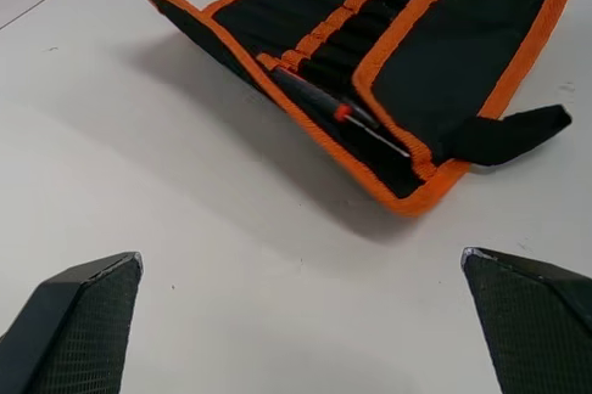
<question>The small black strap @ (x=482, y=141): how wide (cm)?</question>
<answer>approximately 1.8 cm</answer>
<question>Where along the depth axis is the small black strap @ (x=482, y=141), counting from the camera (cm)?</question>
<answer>approximately 20.3 cm</answer>
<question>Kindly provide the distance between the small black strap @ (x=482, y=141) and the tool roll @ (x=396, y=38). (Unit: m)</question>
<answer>approximately 0.072 m</answer>
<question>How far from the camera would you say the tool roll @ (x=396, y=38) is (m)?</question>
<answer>approximately 0.237 m</answer>
